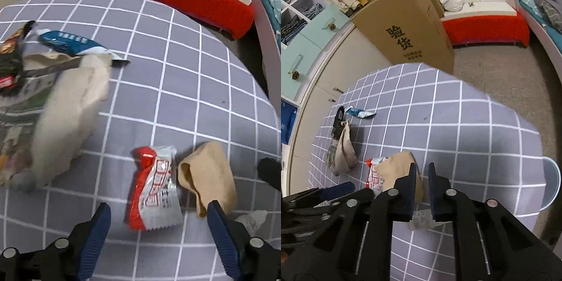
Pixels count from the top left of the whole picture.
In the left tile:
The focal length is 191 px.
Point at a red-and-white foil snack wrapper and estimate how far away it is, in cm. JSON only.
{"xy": [153, 188], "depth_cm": 14.3}
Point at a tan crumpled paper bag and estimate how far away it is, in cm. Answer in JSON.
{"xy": [205, 175], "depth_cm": 14.4}
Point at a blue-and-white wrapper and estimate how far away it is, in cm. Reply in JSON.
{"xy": [76, 42], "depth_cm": 13.7}
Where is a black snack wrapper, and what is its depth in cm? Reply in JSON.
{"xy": [8, 62], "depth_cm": 10.6}
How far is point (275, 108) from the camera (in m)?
0.781
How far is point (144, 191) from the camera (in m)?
0.140
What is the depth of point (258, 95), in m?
0.204
